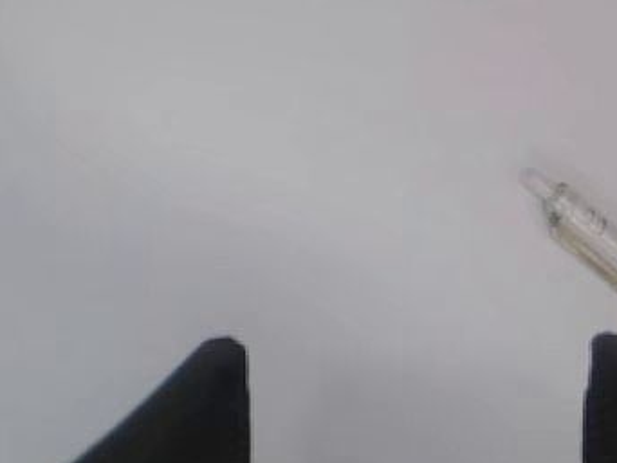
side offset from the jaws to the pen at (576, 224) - right: 2.1 inches
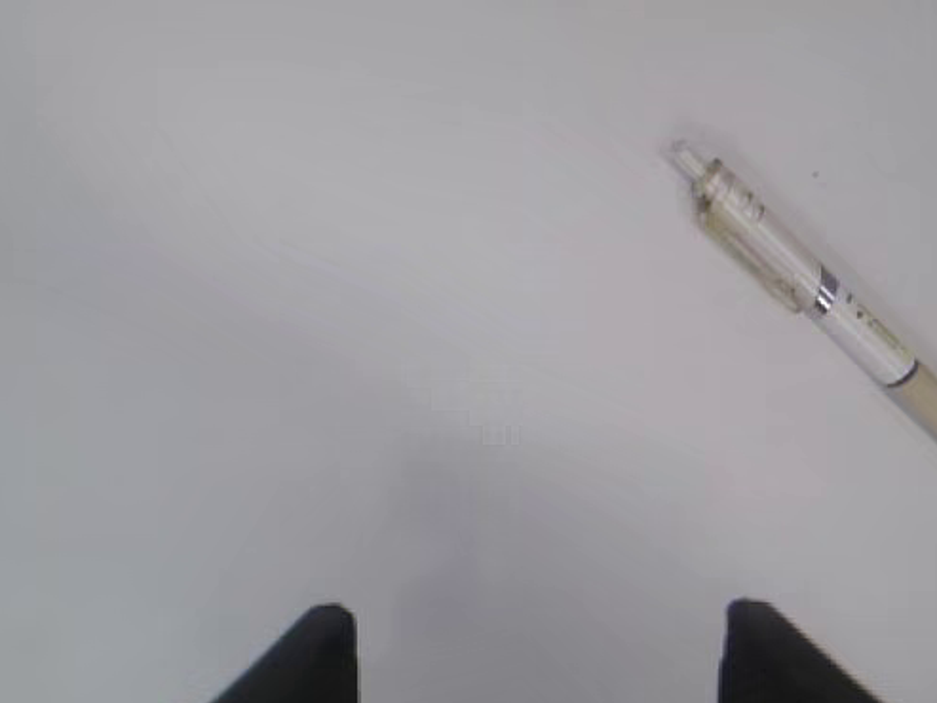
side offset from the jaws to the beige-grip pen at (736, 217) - right: 2.2 inches
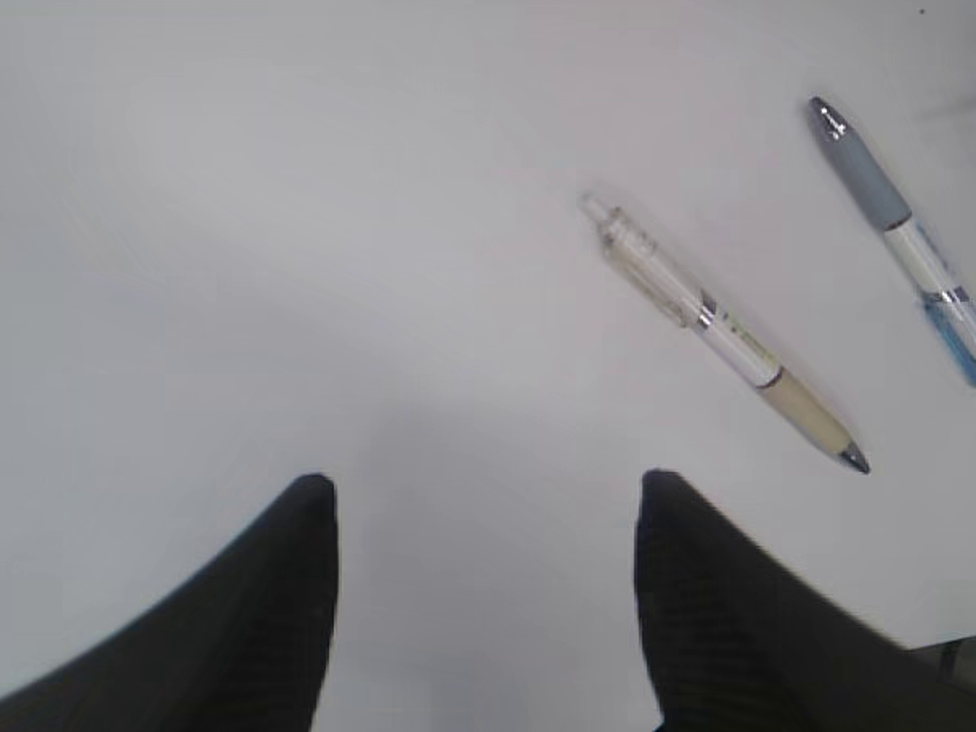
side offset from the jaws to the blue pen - right: 6.9 inches
